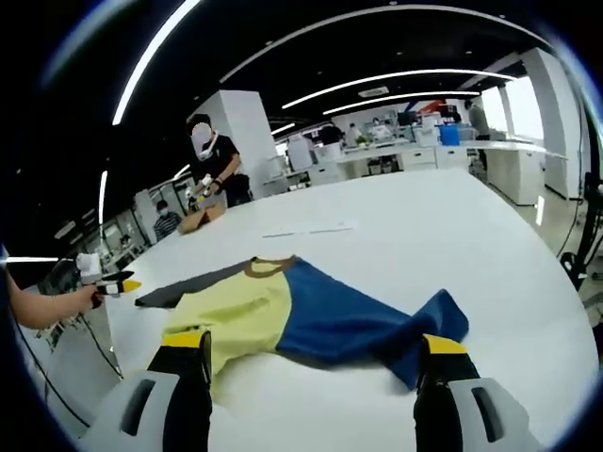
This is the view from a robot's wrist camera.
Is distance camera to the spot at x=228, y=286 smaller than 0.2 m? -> no
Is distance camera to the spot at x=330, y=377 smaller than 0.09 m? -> no
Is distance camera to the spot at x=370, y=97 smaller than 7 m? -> yes
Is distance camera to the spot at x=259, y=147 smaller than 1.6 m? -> no
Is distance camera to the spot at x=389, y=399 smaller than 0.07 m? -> no
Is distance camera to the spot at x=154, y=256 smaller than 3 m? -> yes
